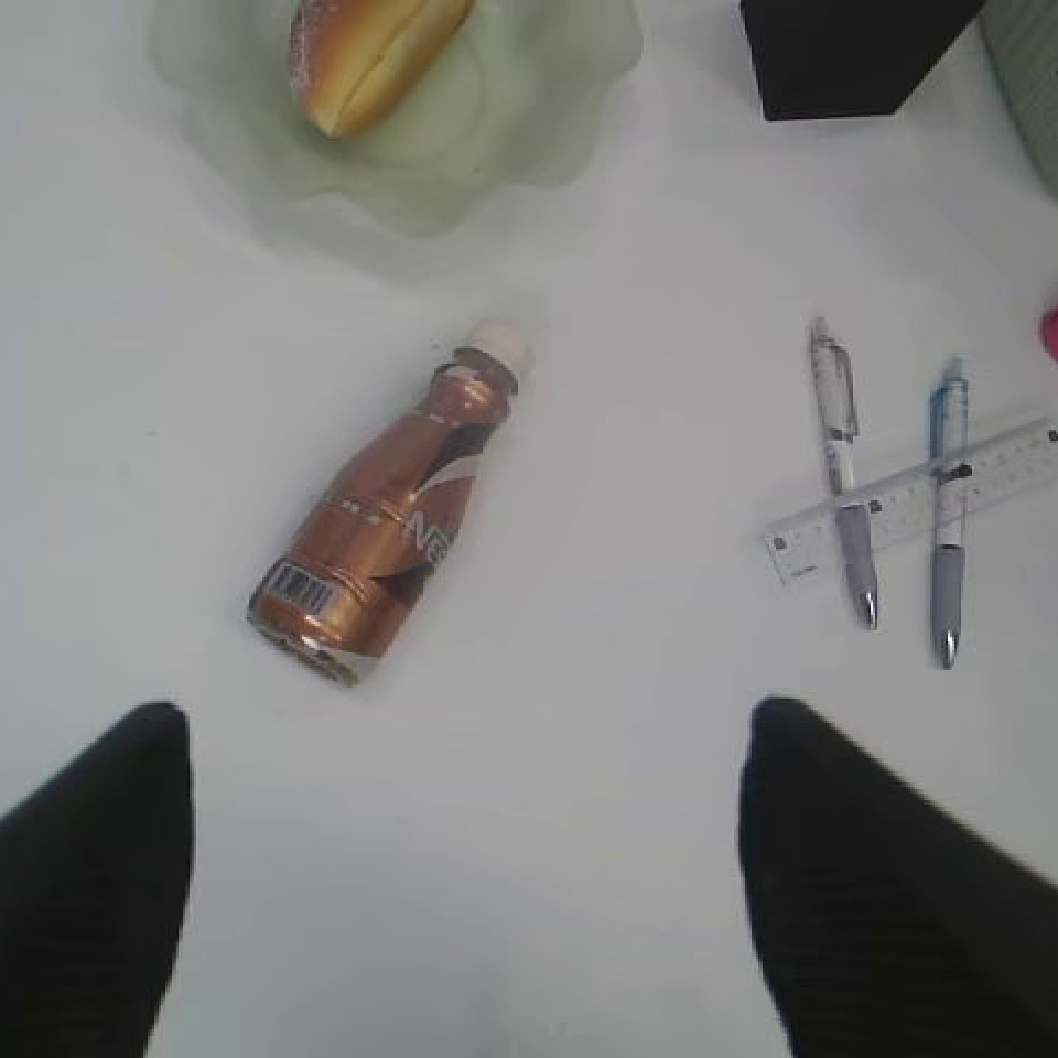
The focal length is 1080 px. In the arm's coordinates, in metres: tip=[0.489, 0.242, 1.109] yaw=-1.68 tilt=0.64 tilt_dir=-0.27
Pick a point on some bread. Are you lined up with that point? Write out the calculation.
Bread: at (362, 54)
Spot straight below the gripper: (356, 783)
Gap right in the image ≈ -0.009 m
Gap up in the image ≈ 0.309 m
Image right, in the arm's axes = (cos(yaw), sin(yaw)) = (cos(-1.68), sin(-1.68)) = (-0.109, -0.994)
Image up, in the arm's axes = (-sin(yaw), cos(yaw)) = (0.994, -0.109)
Move = gap right × image right + gap up × image up = -0.009 × (-0.109, -0.994) + 0.309 × (0.994, -0.109) = (0.308, -0.025) m
Target = tip + move = (0.489, 0.242) + (0.308, -0.025) = (0.797, 0.217) m
Distance to move = √(0.308² + (-0.025)²) = 0.309 m
Lined up (within 0.02 m)? 0.309 ≥ 0.02, so no
